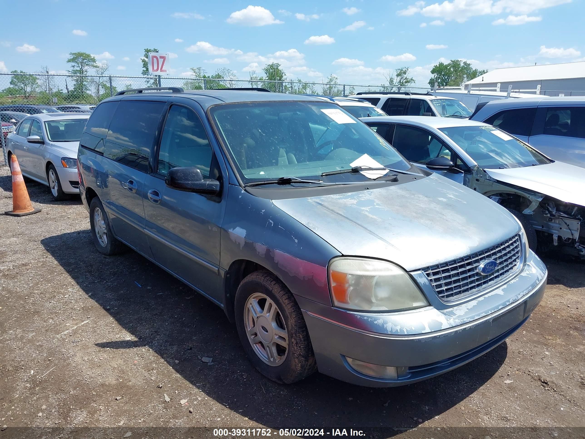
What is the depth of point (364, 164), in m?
3.600
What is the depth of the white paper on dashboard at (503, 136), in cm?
587.9
